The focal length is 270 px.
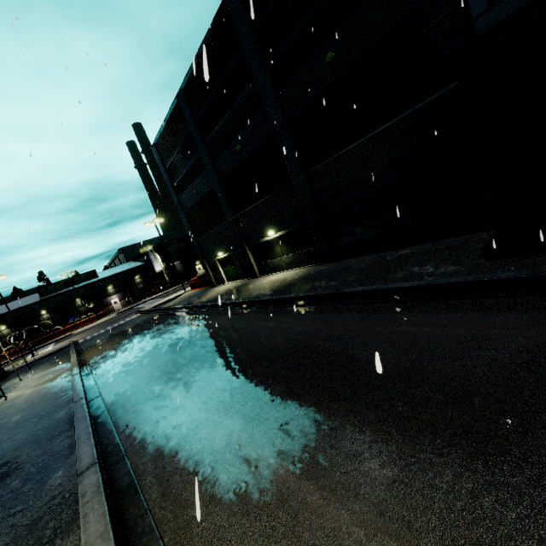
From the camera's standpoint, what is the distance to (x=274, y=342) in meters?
7.88

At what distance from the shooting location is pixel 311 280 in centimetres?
1384

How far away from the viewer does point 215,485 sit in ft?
12.3

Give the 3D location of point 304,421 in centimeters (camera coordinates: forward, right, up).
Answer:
(428, 49, -233)

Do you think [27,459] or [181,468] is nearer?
[181,468]

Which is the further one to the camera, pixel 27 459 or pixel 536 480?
pixel 27 459

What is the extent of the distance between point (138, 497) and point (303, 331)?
5.04 m

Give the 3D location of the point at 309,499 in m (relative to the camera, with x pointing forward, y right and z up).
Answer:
(3.06, 0.41, -2.54)

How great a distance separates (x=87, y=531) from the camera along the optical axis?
3.46 metres

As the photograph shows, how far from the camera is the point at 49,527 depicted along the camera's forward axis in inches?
175

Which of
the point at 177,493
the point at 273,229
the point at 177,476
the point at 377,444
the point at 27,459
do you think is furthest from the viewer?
the point at 273,229

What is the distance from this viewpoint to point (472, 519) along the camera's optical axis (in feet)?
7.67

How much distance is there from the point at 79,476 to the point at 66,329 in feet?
180

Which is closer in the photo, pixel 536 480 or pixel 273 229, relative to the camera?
pixel 536 480

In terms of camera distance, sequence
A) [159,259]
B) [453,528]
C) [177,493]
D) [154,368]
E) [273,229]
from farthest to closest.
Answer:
[159,259]
[273,229]
[154,368]
[177,493]
[453,528]

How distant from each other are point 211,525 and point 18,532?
3955mm

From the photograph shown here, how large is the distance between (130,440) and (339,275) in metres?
9.59

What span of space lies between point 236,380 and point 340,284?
656cm

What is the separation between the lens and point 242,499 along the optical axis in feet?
11.1

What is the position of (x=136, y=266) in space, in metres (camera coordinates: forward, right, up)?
(63.94, -32.07, 1.50)

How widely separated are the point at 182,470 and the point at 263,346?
12.8 ft

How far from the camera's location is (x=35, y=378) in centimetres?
1741

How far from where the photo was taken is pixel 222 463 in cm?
410
